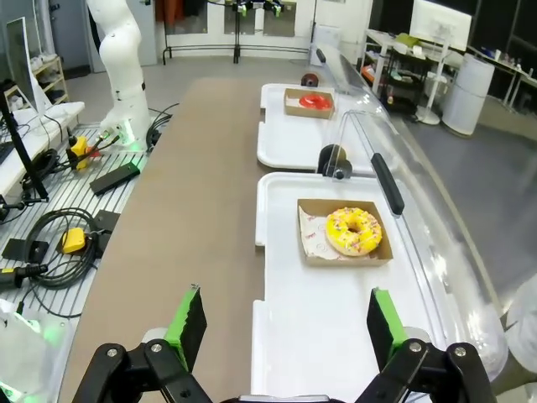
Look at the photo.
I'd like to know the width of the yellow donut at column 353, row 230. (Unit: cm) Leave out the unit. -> 9.1
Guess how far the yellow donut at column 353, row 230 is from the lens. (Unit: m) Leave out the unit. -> 0.501
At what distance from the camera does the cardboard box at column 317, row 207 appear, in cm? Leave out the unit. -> 52.8
